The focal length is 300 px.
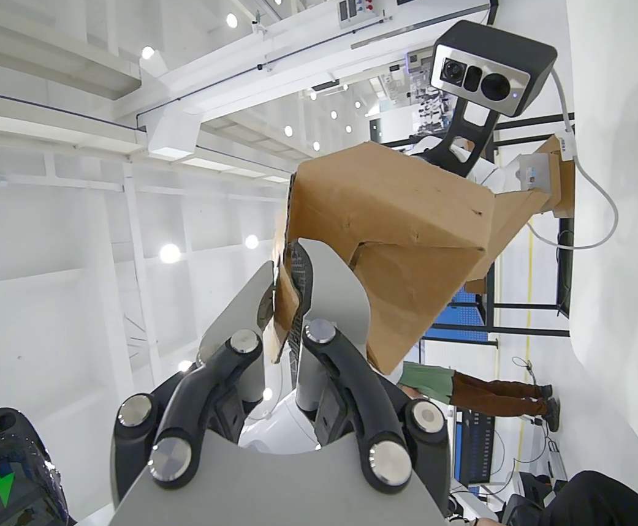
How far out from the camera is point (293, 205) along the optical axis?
135 millimetres

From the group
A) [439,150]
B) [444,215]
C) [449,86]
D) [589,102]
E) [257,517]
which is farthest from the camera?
[589,102]

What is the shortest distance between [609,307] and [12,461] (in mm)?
790

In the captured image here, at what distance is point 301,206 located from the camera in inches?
5.25

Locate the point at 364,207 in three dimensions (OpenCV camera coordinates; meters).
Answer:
(0.017, -0.022, 0.120)

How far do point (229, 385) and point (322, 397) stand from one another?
0.030m

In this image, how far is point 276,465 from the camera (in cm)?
5.8

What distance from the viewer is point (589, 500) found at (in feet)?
2.277

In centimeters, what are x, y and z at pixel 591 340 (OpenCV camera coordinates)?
(34.6, 9.9, 38.0)

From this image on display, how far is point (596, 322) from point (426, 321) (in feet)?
1.250

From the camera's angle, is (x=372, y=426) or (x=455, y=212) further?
(x=455, y=212)

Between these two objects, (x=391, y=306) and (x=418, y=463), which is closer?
(x=418, y=463)

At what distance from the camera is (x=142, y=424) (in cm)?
6.5

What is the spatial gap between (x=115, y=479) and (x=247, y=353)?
0.038m

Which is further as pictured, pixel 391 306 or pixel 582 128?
pixel 582 128

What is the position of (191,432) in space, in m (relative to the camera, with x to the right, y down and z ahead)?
(-0.028, 0.037, 0.061)

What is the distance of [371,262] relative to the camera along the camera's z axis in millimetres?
130

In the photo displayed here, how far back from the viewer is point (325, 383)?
0.088 m

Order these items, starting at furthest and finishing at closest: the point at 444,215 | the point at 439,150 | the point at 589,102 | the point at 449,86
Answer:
the point at 589,102
the point at 439,150
the point at 449,86
the point at 444,215

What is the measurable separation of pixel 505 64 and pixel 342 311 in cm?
17.9

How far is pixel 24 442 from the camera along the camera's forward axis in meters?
0.373

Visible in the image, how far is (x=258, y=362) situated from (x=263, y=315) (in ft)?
0.077

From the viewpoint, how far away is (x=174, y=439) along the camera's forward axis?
0.191ft
